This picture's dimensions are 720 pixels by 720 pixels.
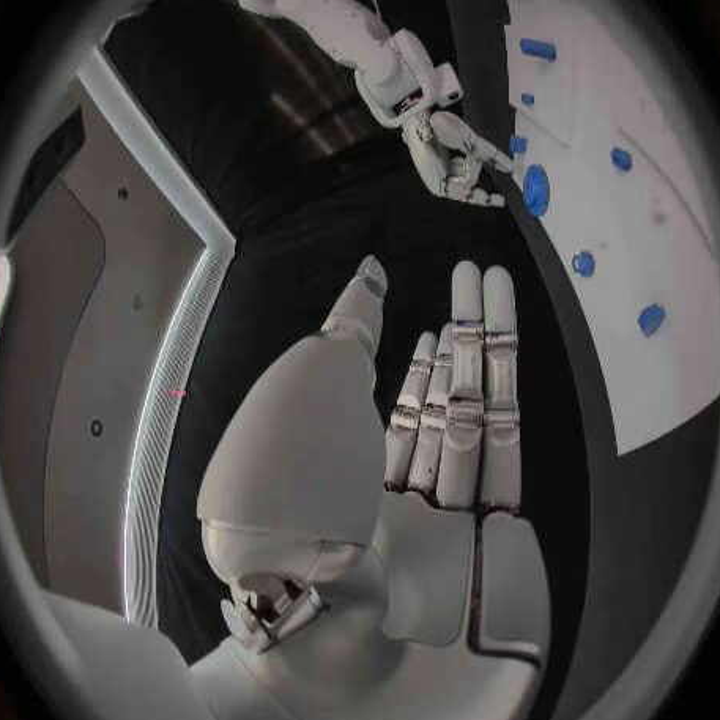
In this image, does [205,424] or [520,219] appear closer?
[520,219]

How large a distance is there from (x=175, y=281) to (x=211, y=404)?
85.0 centimetres

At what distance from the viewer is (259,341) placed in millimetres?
1051

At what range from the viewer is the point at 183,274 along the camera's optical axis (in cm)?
123.5

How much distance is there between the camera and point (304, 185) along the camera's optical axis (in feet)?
4.315

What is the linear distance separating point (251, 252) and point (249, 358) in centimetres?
84.4

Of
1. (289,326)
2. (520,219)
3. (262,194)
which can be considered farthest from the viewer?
(262,194)

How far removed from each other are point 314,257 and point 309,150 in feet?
2.116

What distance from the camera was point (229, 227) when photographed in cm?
158.0

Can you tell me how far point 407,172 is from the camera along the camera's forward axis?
110.2 cm

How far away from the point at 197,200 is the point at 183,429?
144.9 centimetres

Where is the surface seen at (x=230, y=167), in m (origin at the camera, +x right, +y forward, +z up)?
(-0.961, 1.176, 1.151)

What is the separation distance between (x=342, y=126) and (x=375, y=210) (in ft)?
1.642

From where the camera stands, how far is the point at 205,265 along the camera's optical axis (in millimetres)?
1391

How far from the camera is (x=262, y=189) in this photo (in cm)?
134.4

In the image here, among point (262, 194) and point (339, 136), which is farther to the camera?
point (262, 194)

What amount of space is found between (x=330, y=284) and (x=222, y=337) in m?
0.789

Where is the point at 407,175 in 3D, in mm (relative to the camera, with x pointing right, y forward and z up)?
(281, 1090, 892)

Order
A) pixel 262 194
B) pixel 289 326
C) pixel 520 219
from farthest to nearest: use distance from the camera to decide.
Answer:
1. pixel 262 194
2. pixel 289 326
3. pixel 520 219

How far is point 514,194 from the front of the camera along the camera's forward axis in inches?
11.42

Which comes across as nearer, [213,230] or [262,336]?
[262,336]

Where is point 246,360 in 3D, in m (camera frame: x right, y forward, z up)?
(-0.601, 1.039, 0.003)

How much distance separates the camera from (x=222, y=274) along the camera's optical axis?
1.529 metres
